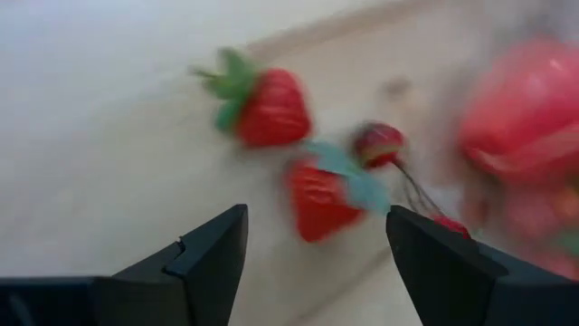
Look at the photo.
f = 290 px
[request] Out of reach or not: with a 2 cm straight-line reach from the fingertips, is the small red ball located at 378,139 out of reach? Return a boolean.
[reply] True
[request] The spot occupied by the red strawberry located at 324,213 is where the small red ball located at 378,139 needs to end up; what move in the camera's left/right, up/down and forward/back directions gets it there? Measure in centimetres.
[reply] 2.5 cm to the left, then 2.9 cm down, then 1.6 cm back
